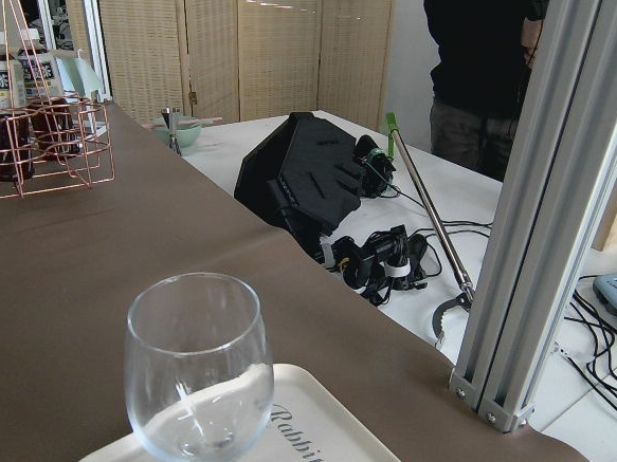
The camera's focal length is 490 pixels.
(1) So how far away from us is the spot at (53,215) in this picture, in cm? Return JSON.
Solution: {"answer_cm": 72.6}
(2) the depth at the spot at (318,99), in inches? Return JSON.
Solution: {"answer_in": 92.9}
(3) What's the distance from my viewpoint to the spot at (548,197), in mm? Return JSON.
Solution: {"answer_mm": 333}
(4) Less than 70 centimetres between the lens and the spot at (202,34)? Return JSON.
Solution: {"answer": false}
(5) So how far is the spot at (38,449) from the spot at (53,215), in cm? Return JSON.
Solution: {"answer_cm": 42.6}
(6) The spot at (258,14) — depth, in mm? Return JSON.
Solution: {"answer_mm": 2034}
